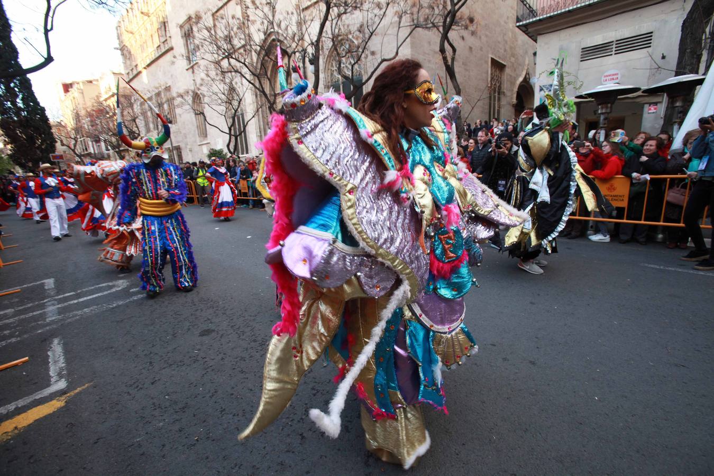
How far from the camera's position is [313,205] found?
132cm

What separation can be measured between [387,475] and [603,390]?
1520 millimetres

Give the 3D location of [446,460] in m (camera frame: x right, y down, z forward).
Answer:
(0.45, 1.13, 1.72)

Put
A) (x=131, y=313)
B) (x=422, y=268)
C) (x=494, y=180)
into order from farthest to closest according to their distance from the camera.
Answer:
1. (x=494, y=180)
2. (x=131, y=313)
3. (x=422, y=268)

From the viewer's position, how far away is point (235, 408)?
220cm

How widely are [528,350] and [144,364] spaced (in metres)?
3.10

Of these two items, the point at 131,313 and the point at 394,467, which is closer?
the point at 394,467

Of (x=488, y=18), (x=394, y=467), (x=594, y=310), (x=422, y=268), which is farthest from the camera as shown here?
(x=488, y=18)

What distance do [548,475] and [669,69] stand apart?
13138mm

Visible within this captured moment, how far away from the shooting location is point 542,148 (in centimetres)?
377

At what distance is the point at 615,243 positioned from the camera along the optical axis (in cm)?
550

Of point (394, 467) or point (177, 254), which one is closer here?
point (394, 467)

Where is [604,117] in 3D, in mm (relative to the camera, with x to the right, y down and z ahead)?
(6862, -3354, 9406)

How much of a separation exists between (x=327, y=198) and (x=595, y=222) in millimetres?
6633

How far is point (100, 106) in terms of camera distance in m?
30.5

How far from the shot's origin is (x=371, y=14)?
14.8 metres

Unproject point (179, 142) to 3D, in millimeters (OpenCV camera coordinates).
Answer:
(-16541, -8949, 31594)

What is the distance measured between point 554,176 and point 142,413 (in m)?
4.52

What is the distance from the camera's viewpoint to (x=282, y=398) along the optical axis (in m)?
1.34

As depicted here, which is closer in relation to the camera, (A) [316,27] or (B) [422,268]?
(B) [422,268]

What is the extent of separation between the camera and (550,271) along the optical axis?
430cm

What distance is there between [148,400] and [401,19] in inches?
624

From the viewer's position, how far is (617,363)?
2428 mm
